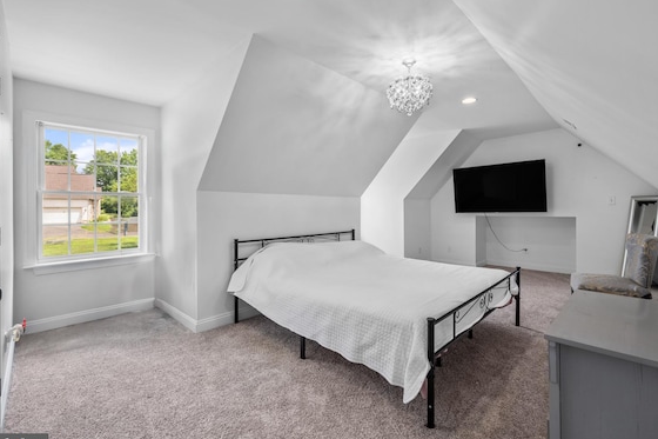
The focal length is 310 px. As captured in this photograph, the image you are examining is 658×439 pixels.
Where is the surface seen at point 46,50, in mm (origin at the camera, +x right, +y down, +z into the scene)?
(-2288, -1382, 2619)

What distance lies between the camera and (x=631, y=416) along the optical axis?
105 cm

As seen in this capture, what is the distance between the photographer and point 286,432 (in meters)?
1.82

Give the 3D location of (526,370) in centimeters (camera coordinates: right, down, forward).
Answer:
(150, 113, 235)

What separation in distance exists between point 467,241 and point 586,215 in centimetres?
191

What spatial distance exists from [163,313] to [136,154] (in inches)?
76.6

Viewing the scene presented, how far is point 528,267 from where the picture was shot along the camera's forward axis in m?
5.72

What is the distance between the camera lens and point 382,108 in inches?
150

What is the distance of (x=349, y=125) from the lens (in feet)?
12.2

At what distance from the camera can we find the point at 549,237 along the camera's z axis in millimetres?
5483

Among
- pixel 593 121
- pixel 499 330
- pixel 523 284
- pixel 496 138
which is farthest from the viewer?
pixel 496 138

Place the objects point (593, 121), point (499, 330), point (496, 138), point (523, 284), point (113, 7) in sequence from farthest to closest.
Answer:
point (496, 138), point (523, 284), point (499, 330), point (593, 121), point (113, 7)

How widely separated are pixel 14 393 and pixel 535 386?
3552 millimetres

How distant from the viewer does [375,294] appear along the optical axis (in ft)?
7.73

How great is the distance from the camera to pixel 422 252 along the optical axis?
6.27m

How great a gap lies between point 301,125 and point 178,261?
205 centimetres

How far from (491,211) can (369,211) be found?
7.40ft

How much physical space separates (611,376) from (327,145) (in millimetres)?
3254

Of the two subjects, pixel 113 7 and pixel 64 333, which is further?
pixel 64 333

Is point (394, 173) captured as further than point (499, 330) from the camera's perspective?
Yes

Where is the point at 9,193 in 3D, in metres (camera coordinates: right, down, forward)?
(-2.69, -0.23, 2.79)

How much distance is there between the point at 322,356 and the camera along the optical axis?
2.69 metres

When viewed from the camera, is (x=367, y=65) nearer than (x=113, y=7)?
No
